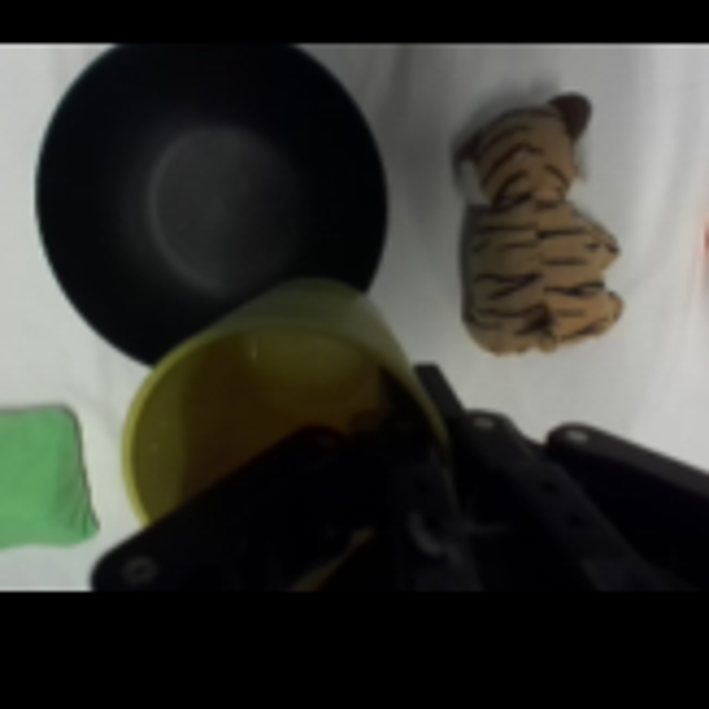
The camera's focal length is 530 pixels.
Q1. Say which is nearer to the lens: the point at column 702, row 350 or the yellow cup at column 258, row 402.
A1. the yellow cup at column 258, row 402

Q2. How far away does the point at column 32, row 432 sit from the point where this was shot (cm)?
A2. approx. 32.7cm

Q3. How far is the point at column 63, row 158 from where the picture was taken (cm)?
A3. approx. 24.8cm

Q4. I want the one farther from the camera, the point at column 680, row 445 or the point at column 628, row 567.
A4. the point at column 680, row 445

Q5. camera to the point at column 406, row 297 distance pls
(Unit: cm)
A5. approx. 34.2cm

